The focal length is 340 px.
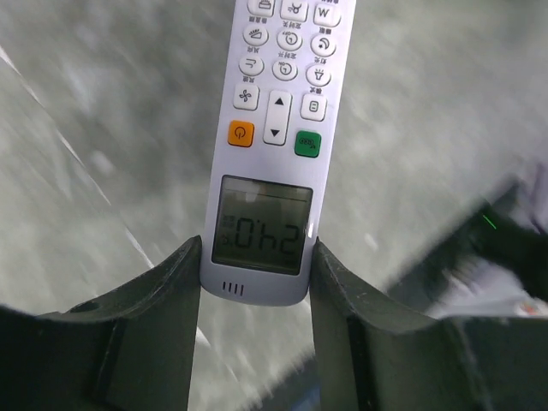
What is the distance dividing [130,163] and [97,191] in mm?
22

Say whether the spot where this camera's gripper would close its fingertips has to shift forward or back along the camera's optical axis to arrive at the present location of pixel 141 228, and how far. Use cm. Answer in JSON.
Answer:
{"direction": "forward", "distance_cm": 4.1}

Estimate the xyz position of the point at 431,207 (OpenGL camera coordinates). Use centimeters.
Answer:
(17.5, 0.0, -36.9)

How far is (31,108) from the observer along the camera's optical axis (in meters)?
0.14

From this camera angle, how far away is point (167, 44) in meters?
0.16

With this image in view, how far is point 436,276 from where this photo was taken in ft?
1.38

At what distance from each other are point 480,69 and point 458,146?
0.08m

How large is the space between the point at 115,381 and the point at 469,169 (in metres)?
0.42

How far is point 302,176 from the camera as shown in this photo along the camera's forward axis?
0.431 ft

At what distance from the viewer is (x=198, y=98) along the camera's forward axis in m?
0.18

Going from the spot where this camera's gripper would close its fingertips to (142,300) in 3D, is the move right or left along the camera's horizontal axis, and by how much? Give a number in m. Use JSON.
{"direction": "left", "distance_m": 0.025}

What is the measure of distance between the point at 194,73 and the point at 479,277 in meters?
0.49

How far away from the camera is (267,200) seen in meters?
0.13

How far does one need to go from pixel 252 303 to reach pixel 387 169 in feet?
0.70

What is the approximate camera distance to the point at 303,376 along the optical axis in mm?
342

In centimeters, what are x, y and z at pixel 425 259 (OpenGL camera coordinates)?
(18.2, -6.1, -39.7)

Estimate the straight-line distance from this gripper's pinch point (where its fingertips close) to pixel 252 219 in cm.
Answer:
2.2

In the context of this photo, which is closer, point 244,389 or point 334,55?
point 334,55

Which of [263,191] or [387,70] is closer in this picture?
[263,191]

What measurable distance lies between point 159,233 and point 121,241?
0.02 m

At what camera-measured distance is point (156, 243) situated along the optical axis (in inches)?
7.82

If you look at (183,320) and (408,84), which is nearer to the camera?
(183,320)

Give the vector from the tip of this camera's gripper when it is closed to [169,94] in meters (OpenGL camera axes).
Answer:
(-0.048, 0.076, -0.024)

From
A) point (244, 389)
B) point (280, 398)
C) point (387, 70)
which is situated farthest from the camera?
point (280, 398)

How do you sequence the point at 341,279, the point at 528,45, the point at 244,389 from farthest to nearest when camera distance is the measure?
the point at 528,45 > the point at 244,389 > the point at 341,279

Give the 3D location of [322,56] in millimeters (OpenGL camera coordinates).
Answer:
(19, 57, -127)

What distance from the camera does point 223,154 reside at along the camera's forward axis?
0.433ft
